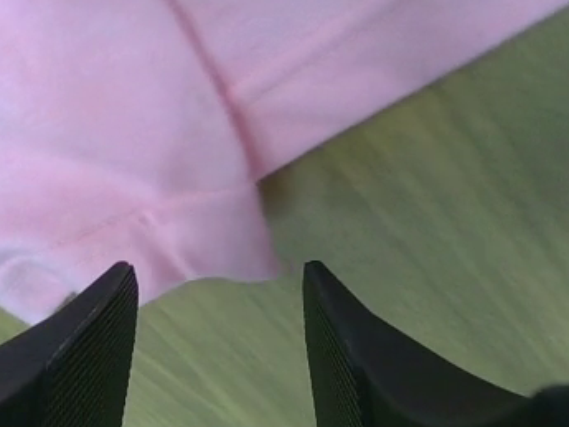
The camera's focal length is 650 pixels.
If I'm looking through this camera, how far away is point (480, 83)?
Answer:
14.8cm or so.
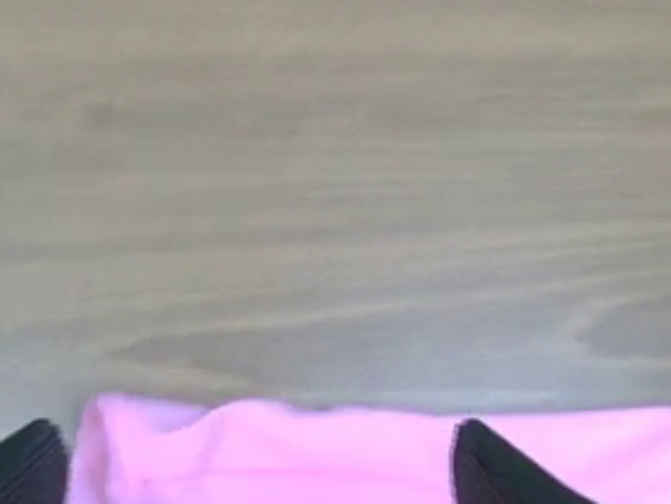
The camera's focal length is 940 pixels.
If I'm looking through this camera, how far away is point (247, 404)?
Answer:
35.1cm or so.
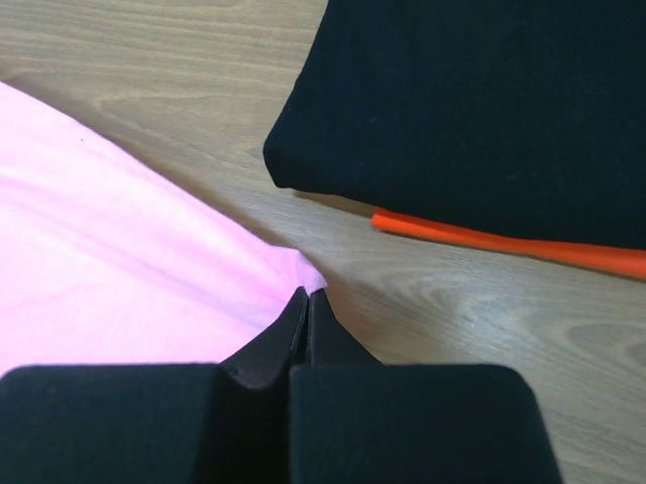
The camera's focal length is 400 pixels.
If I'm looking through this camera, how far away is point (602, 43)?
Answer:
17.9cm or so.
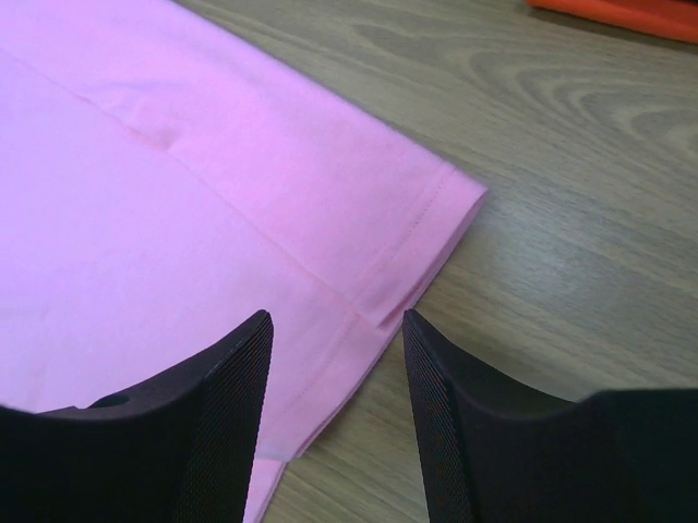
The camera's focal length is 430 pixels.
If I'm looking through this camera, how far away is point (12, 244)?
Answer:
26.1cm or so.
